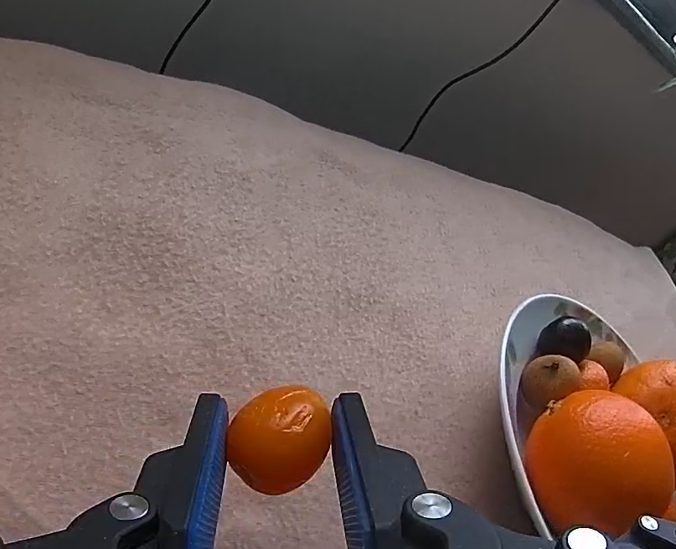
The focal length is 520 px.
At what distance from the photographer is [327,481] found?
16.9cm

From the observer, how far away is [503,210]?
36.4cm

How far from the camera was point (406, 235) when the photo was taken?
0.28 metres

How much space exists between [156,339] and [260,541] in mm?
76

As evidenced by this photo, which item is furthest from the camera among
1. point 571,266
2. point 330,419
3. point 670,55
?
point 670,55

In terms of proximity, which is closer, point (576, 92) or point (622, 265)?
point (622, 265)

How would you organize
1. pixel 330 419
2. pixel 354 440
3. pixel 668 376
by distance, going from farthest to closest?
pixel 668 376 > pixel 330 419 > pixel 354 440

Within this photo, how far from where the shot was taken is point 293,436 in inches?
4.49

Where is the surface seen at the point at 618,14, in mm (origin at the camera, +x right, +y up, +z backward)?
(300, 266, -429)

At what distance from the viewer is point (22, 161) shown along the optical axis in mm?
171

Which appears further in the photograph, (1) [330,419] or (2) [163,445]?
(2) [163,445]

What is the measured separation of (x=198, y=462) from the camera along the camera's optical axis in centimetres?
9.1

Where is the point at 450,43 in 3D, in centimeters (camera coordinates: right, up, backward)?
(10.4, 20.3, -41.7)

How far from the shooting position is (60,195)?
0.17 metres

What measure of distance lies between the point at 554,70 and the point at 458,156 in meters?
0.14

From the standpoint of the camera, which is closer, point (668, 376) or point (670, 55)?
point (668, 376)

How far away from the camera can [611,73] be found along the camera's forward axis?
0.49m

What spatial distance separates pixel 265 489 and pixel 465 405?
0.14 metres

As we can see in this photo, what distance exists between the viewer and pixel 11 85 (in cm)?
18.8

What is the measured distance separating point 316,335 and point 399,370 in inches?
1.62

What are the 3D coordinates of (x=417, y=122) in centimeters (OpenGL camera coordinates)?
(7.9, 14.7, -48.3)

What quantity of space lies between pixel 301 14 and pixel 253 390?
310 millimetres

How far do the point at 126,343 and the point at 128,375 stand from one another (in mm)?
12
